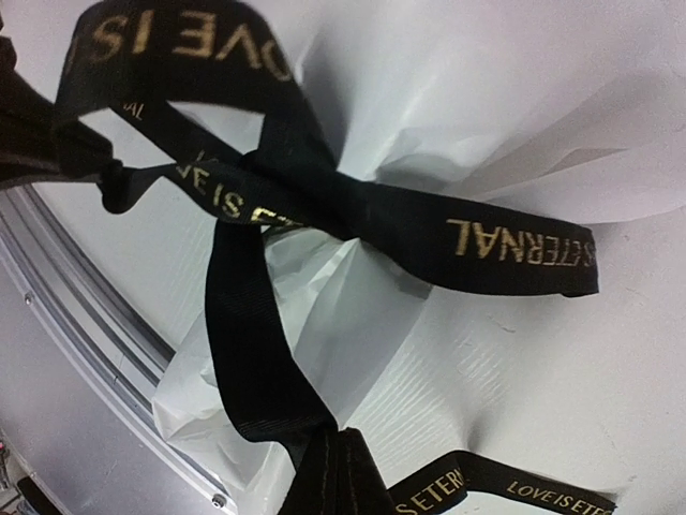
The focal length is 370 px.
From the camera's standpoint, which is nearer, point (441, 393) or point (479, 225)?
point (479, 225)

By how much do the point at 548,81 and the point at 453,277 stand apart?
0.348 feet

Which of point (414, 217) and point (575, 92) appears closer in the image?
point (414, 217)

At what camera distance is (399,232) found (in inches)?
3.93

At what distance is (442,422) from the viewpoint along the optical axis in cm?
18.2

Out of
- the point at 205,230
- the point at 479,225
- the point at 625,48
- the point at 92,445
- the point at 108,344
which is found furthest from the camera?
the point at 92,445

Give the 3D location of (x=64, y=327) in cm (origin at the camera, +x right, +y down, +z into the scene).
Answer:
(-22.7, 5.8, 25.0)

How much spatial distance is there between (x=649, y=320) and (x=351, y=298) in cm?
15.5

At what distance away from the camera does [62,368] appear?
27.0cm

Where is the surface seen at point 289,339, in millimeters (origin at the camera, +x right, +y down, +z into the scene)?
(-14, 25, 113)

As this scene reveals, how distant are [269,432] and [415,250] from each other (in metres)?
0.06

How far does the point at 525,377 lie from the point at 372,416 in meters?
0.09

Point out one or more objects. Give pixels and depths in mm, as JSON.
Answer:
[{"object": "paper", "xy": [343, 311], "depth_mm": 116}]

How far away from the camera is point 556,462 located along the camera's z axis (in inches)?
6.57

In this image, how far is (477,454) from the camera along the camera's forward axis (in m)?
0.18

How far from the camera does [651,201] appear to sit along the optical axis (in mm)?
124

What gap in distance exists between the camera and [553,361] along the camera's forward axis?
15.7cm

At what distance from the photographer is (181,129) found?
0.19 m
